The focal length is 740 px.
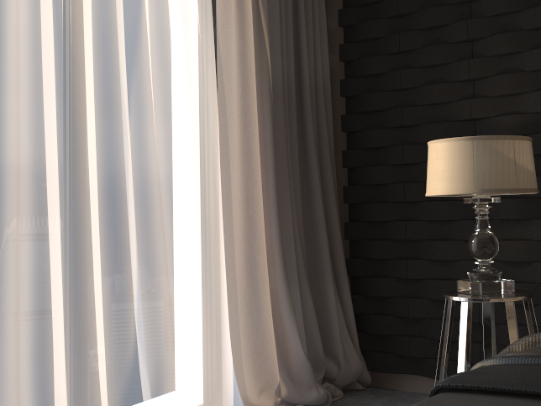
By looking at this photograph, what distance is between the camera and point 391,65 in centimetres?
390

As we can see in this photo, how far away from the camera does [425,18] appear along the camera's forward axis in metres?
3.72

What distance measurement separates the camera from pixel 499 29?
11.4 feet

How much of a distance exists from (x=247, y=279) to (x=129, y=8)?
1.32 meters

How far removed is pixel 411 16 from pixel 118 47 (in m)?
1.70

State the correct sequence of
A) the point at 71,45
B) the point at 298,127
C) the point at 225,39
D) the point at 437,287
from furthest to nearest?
the point at 298,127 → the point at 437,287 → the point at 225,39 → the point at 71,45

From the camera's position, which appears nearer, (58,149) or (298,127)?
(58,149)

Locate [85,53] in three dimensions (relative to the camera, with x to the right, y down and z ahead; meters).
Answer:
(-0.65, -0.53, 2.66)

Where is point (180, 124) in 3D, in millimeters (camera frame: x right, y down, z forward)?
(-375, -329, 3127)

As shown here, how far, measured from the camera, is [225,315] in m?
3.42

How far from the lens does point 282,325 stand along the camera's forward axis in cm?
355

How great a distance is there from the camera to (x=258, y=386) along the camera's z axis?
3.51m

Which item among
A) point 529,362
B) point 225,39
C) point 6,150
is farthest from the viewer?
point 225,39

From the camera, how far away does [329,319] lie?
12.5 feet

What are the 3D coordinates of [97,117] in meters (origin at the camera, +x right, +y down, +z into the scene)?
(-0.65, -0.32, 2.82)

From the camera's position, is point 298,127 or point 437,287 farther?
point 298,127

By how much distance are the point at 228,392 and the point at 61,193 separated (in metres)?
1.31

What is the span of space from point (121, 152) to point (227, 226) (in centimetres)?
74

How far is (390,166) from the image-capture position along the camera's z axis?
3898 millimetres

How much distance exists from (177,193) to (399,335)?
58.7 inches

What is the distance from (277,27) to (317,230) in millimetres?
1061

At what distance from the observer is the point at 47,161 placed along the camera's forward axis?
2.52 meters

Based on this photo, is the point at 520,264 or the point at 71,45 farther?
the point at 520,264
